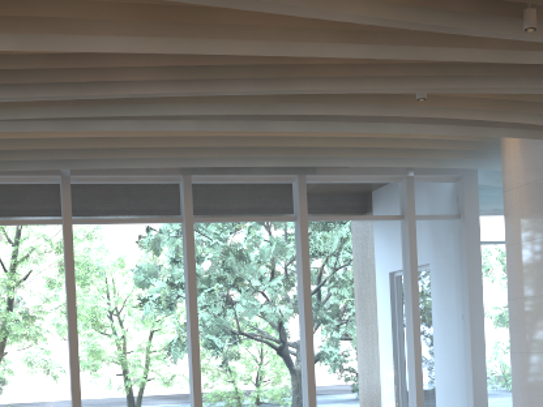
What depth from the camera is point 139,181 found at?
13875 millimetres

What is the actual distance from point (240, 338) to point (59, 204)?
2.61 m

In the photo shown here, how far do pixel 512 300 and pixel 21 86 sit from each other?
6258 mm

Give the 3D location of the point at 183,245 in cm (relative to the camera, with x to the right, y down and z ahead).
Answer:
(-104, 51, 1394)

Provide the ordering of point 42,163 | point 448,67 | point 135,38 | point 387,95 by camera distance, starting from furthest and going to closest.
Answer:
point 42,163
point 387,95
point 448,67
point 135,38

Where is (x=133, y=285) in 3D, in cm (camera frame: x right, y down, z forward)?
(-161, 96, 1376)

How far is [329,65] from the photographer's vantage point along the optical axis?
9426 mm

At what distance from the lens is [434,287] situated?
14552mm

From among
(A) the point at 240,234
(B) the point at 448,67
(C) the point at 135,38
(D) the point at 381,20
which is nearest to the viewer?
(D) the point at 381,20

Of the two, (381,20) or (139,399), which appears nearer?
(381,20)

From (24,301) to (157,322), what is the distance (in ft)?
4.97

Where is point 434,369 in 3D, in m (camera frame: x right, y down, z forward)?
(2.05, 2.09, 14.41)

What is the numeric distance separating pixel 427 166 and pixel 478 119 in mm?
2904

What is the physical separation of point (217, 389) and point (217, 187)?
2422 millimetres

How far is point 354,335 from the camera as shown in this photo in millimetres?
14246

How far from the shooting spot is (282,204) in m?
14.3

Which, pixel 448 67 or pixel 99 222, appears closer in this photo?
pixel 448 67

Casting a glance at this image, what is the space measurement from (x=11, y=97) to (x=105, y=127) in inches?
61.9

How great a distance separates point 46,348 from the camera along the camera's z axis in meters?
13.5

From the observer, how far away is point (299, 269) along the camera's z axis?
14121mm

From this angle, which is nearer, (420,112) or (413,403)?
(420,112)

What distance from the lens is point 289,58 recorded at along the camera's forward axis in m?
9.33

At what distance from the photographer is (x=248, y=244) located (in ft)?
46.3
